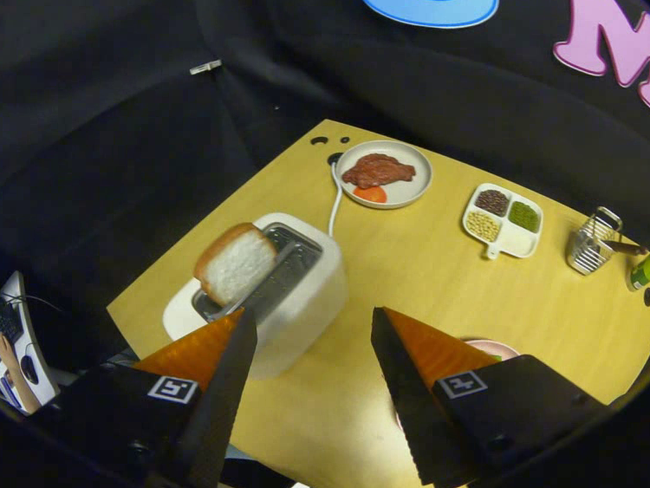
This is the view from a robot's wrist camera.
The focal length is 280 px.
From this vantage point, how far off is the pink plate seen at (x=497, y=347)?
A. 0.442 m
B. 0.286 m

B. 0.286 m

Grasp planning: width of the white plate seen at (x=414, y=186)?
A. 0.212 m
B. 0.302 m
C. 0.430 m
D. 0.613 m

A. 0.212 m

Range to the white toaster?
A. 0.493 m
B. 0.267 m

B. 0.267 m

